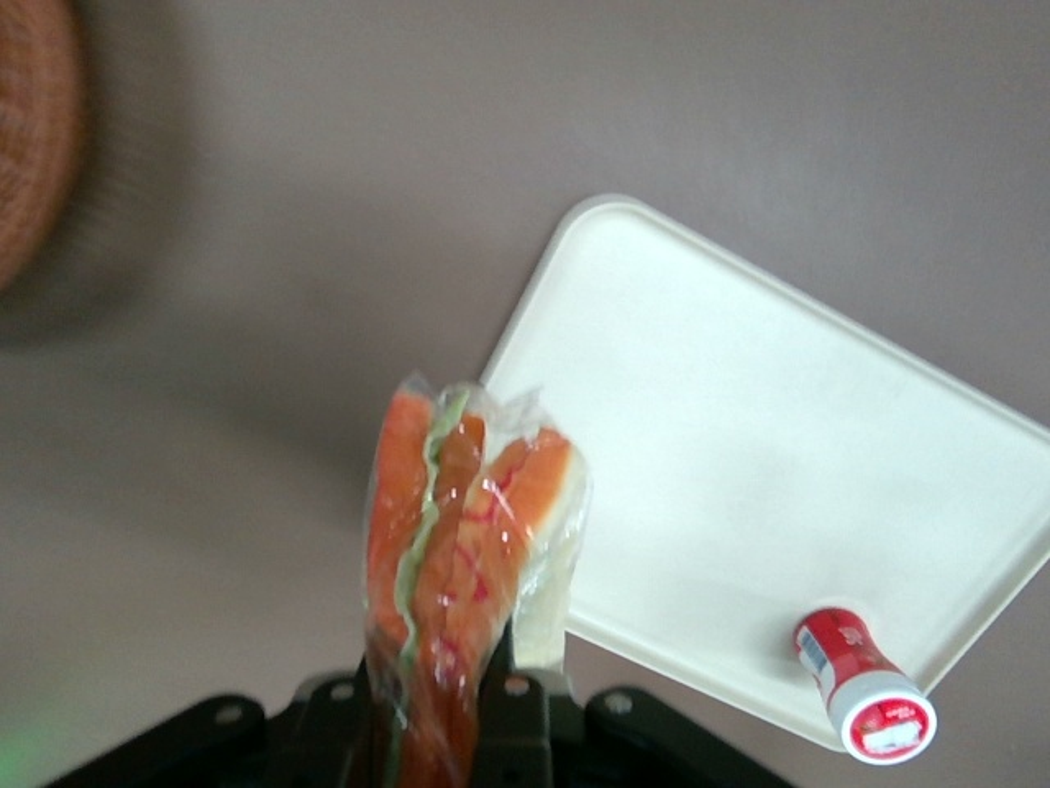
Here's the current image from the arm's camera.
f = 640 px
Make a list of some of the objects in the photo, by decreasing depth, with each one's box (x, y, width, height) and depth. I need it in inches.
- white plastic tray: [484, 197, 566, 552]; 16.1 in
- red and white bottle: [794, 607, 143, 158]; 14.6 in

